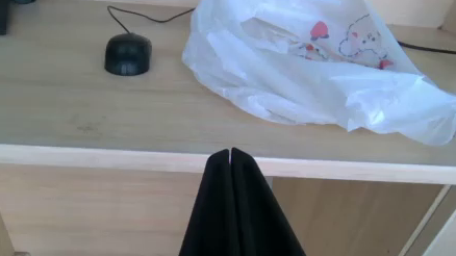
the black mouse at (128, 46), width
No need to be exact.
About 0.05 m.

